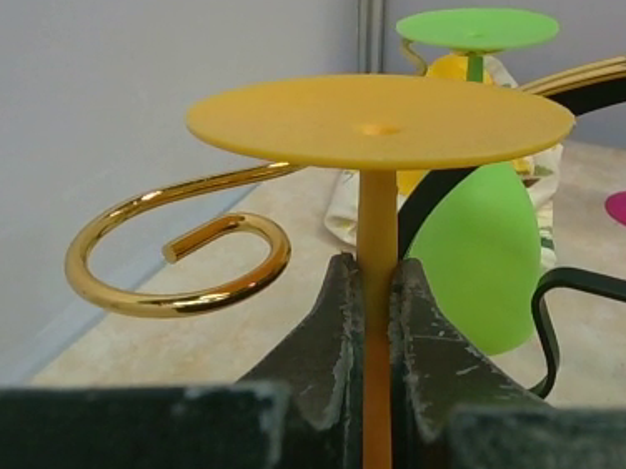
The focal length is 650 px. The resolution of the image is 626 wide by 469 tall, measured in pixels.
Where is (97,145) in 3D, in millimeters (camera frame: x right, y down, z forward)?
(-161, -68, 503)

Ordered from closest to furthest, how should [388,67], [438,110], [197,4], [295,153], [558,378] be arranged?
[295,153] < [438,110] < [558,378] < [197,4] < [388,67]

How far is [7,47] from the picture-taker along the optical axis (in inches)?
16.36

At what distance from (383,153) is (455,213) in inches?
8.64

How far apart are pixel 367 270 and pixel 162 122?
461mm

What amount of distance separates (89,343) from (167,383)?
0.07 metres

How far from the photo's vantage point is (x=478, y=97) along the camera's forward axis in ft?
0.45

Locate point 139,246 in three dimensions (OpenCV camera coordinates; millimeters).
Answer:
(-146, 10, 570)

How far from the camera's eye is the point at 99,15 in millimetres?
471

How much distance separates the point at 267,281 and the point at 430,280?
0.21 metres

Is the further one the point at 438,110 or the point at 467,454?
the point at 438,110

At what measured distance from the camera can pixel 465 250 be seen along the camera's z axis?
317 millimetres

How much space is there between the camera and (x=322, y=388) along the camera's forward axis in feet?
0.26

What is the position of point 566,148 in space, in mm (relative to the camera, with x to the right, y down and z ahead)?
(296, -100, 728)

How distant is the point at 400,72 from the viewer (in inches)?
34.61

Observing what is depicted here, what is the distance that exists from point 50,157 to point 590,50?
1.985ft

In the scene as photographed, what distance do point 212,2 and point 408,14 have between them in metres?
0.34

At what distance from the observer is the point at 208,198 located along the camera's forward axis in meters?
0.64

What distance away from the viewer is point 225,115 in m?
0.12

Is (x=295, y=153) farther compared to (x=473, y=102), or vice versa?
(x=473, y=102)

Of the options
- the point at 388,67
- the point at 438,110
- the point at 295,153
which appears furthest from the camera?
the point at 388,67

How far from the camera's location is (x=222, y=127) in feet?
0.38

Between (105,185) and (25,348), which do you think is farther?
(105,185)
